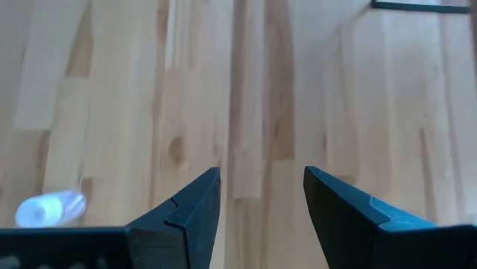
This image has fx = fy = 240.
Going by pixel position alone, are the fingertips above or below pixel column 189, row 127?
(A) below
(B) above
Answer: (A) below
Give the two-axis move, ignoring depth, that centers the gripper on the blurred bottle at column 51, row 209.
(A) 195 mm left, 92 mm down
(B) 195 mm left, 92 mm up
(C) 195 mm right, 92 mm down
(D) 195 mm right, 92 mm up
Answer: (A) 195 mm left, 92 mm down
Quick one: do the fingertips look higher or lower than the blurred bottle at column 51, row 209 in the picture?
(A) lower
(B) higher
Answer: (B) higher
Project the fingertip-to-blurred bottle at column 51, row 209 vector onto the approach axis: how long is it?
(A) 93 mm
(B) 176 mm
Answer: (A) 93 mm
